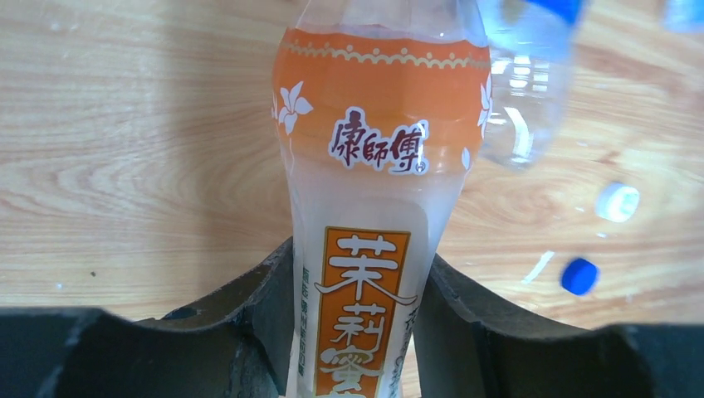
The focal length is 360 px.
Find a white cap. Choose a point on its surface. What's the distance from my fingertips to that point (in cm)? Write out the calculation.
Where the fingertips would meet: pixel (355, 244), depth ≈ 14.9 cm
White cap: pixel (617, 203), depth ≈ 28.4 cm
Forward = object depth - fingertip depth = 28.4 - 14.9 = 13.5 cm
Right of the fingertips ≈ 20.9 cm
Down from the fingertips ≈ -1.7 cm
Total distance = √(forward² + right² + down²) = √(13.5² + 20.9² + (-1.7)²) = 24.9 cm
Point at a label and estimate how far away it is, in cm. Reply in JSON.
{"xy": [365, 253], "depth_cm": 9.1}
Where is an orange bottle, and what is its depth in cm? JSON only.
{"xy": [382, 109], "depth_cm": 7.7}
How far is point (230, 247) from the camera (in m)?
0.181
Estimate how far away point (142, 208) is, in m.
0.160
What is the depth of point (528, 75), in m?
0.218
